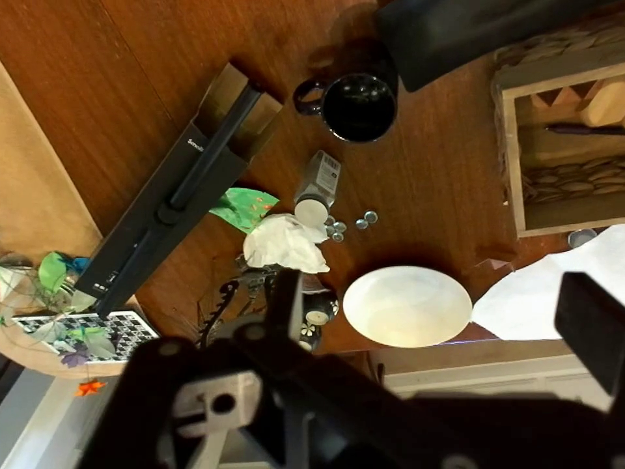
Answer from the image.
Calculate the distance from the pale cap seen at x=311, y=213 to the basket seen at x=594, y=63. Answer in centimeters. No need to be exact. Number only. 34
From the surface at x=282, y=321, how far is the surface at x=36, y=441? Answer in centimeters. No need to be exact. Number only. 211
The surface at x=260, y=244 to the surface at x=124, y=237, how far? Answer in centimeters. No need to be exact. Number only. 21
